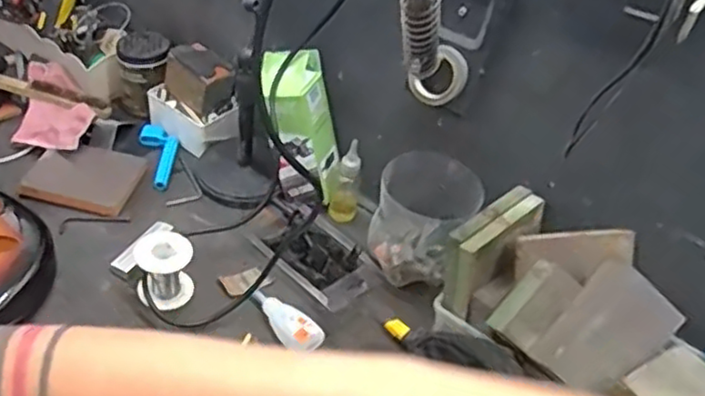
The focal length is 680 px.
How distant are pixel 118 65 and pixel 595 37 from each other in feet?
1.802

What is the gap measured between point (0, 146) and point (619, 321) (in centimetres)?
68.2

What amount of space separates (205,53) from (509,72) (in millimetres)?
371

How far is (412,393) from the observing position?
28.9 cm

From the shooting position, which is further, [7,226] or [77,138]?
[77,138]

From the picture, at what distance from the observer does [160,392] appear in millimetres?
293

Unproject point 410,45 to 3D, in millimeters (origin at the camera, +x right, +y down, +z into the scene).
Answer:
(42, -121, 567)

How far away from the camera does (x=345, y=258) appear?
70.2 cm

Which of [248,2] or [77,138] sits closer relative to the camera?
[248,2]

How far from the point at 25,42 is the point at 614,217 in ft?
2.771

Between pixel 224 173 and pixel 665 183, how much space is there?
0.438 m

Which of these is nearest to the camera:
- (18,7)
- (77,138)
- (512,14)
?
(512,14)

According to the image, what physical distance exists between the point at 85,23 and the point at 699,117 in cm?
70.4

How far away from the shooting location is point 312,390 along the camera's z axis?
0.960 feet

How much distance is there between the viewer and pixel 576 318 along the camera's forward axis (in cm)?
56.7

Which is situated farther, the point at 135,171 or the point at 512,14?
the point at 135,171

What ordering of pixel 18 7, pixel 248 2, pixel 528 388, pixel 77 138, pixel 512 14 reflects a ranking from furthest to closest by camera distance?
pixel 18 7 > pixel 77 138 > pixel 248 2 > pixel 512 14 > pixel 528 388

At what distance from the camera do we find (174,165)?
78.9cm

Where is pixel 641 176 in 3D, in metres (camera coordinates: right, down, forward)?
(0.227, -0.015, 0.602)

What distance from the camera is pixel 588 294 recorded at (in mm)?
573

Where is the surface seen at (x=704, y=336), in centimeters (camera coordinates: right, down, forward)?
(28.3, 11.6, 61.6)

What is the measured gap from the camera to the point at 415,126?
698mm

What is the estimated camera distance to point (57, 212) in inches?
27.73
